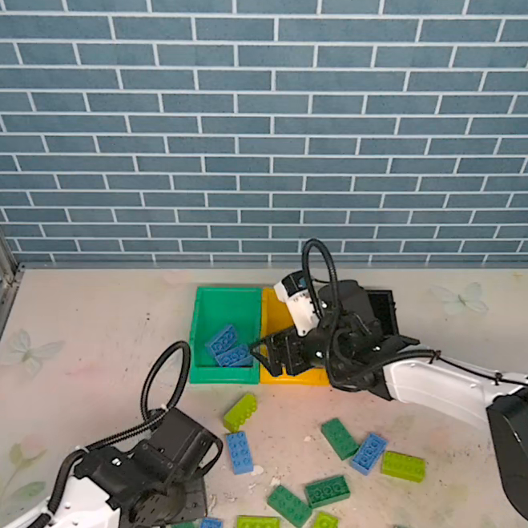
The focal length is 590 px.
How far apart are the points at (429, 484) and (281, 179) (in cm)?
59.6
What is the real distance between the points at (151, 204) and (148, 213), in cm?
2.5
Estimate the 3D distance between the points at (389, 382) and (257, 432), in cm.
34.2
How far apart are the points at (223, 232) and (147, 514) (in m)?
0.712
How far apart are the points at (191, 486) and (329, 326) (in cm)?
27.6
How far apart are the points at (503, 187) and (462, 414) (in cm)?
66.0
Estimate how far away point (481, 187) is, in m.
1.126
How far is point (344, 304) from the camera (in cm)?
77.2
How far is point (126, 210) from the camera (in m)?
1.162
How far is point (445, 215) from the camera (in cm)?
117.6
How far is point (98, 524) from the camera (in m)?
0.538
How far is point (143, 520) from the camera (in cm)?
59.7
